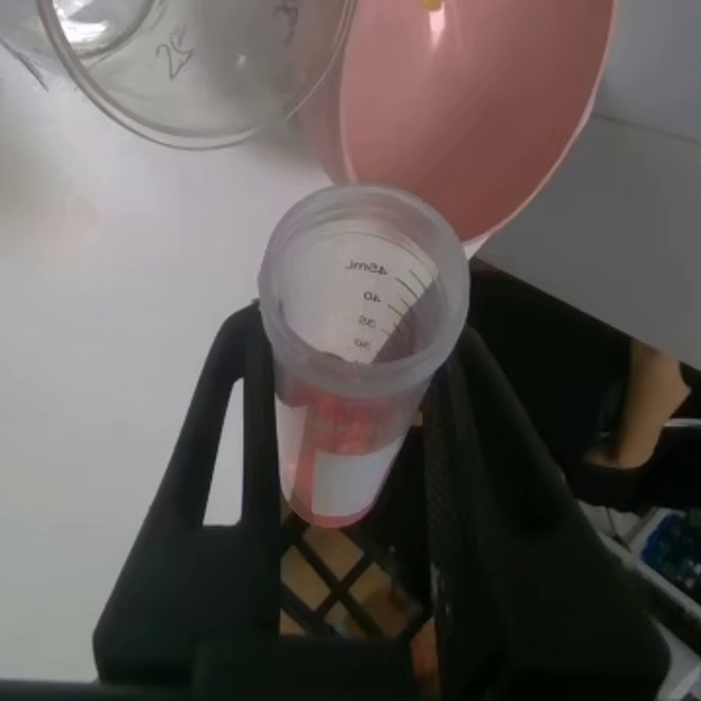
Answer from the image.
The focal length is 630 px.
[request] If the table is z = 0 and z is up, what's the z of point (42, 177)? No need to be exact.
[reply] Its height is 0 cm.
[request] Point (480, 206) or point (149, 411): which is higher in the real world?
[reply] Point (480, 206) is higher.
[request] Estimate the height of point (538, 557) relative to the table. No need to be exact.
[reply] Its height is 22 cm.
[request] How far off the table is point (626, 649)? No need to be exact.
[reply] It's 24 cm up.
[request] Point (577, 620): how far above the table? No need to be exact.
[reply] Its height is 23 cm.
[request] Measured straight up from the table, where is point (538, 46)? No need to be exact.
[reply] It's 5 cm up.
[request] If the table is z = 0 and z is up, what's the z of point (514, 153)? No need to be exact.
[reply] It's 6 cm up.
